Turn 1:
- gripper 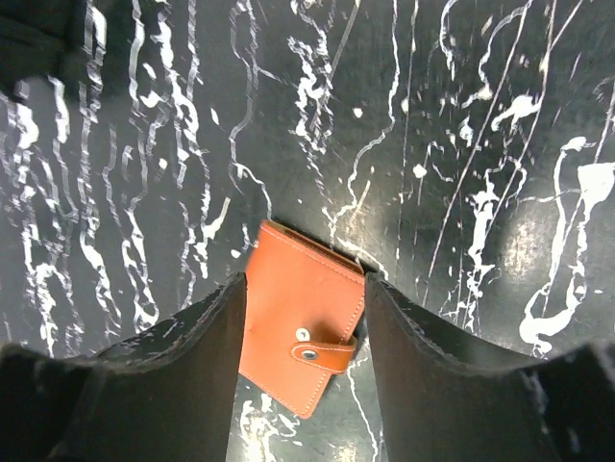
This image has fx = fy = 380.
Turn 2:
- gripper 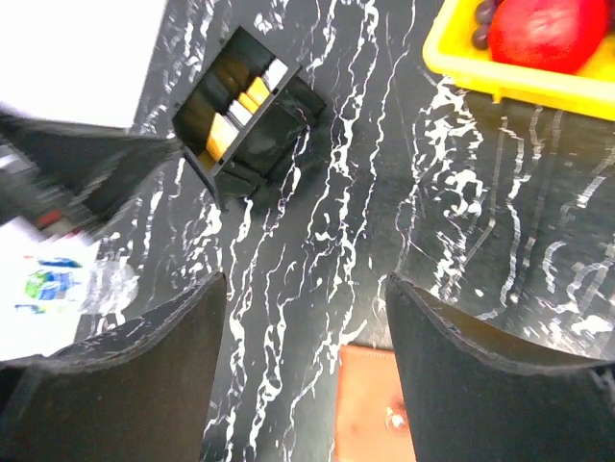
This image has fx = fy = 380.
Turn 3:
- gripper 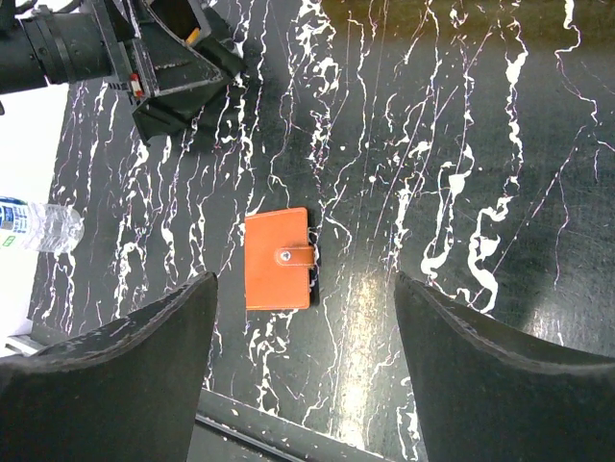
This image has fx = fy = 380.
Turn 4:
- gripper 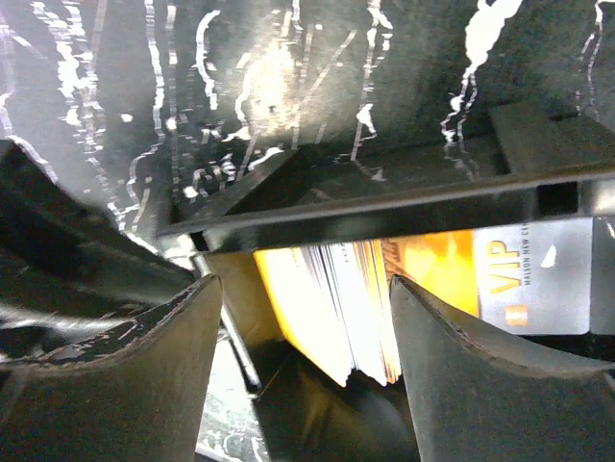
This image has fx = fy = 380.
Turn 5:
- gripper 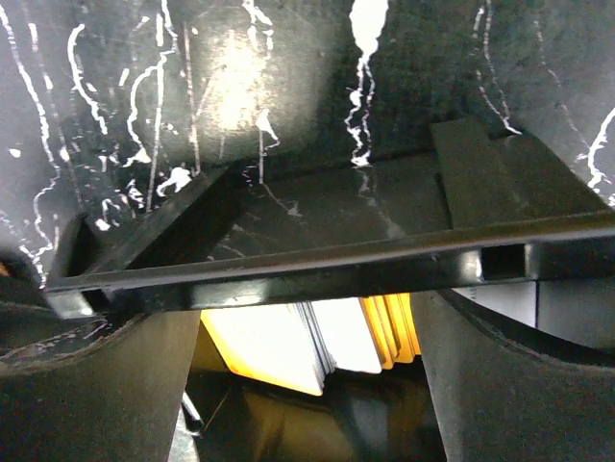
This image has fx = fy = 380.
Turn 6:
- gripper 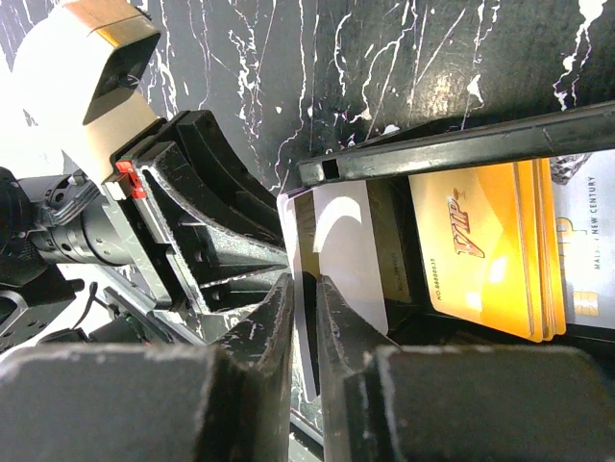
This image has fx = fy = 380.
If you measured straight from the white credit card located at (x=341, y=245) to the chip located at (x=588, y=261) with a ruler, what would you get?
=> 10.4 centimetres
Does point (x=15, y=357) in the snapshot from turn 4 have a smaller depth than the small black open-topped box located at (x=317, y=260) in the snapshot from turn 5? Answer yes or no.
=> no
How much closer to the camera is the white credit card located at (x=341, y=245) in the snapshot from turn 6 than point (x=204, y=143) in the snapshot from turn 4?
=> 3.0 centimetres
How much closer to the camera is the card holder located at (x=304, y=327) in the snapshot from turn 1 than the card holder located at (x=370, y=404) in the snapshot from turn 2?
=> 10.5 centimetres
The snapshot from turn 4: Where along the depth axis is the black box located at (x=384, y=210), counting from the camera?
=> 9.3 centimetres
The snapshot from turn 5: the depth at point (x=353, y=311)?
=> 15.3 centimetres
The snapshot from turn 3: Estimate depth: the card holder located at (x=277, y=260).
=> 38.5 centimetres
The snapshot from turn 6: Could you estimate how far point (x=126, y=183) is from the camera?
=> 17.0 centimetres
